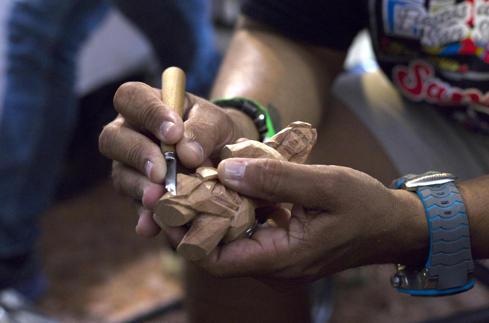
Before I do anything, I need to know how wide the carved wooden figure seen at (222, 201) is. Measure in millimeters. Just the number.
40

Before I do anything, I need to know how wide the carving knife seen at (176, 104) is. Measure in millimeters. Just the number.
14

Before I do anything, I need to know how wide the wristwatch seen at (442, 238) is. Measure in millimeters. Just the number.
42

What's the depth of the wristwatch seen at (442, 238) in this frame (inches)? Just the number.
12

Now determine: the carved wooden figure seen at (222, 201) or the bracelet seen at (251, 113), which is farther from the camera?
bracelet

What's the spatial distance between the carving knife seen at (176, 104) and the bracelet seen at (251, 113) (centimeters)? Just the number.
7

